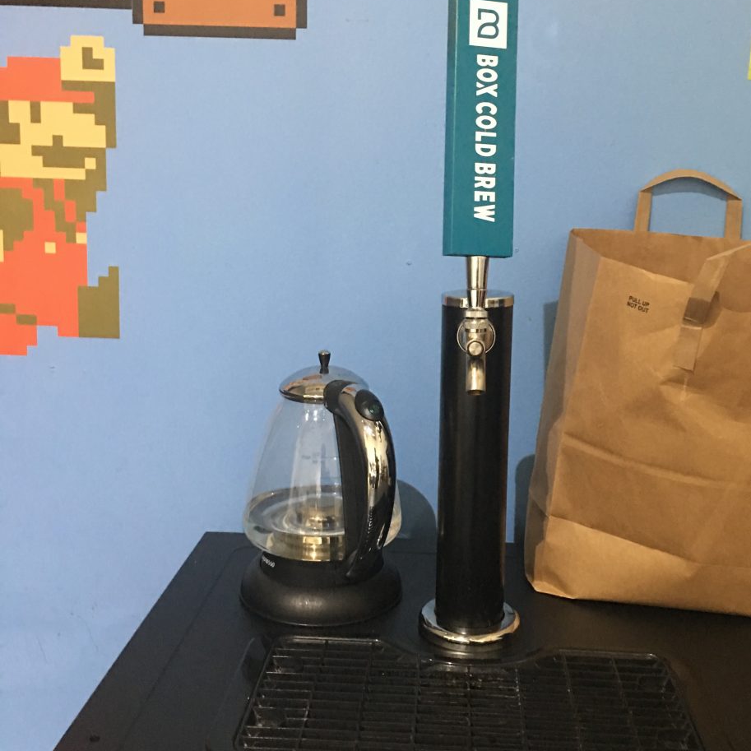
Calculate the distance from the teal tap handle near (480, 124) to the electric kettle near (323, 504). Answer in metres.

0.420 m

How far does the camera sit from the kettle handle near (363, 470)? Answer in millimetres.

1199 mm

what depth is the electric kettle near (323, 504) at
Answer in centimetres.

131.8 cm

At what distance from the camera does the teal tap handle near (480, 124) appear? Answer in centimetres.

116.9 cm

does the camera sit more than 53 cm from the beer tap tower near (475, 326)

Yep

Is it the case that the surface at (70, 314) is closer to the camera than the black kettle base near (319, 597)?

Nope

